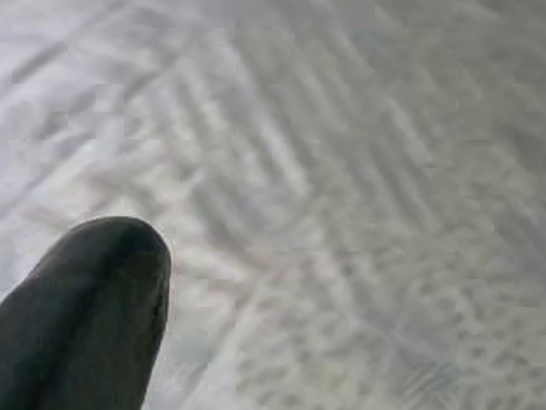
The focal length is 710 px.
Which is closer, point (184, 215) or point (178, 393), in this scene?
point (178, 393)

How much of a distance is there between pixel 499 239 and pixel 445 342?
0.385ft

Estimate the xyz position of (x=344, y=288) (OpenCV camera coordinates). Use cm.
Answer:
(5.2, 6.0, 50.7)

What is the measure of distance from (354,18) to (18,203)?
40.6 cm

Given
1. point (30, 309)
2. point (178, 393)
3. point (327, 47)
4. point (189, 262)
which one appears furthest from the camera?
point (327, 47)

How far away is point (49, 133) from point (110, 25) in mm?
166

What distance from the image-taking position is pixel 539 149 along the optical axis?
0.639 meters

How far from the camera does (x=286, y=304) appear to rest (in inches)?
19.43

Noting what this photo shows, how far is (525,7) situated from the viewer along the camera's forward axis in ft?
2.714

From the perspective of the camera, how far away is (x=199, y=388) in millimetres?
446

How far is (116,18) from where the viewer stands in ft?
2.376

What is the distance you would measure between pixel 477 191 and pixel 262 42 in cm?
26.8

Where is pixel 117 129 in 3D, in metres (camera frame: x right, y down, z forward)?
(-0.127, -0.062, 0.610)

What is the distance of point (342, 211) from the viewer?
560 mm

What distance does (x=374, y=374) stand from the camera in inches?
18.07

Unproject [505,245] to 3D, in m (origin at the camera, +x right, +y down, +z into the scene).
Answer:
(0.184, 0.032, 0.548)

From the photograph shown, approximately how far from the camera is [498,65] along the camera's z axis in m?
0.731

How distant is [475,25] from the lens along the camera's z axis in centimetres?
78.4

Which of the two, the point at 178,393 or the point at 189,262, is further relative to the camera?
the point at 189,262

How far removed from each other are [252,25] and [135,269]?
0.671 metres

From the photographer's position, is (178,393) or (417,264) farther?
(417,264)

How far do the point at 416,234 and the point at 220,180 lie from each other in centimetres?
16.1

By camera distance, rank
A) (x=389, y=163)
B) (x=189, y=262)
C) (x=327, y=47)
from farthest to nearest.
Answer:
1. (x=327, y=47)
2. (x=389, y=163)
3. (x=189, y=262)
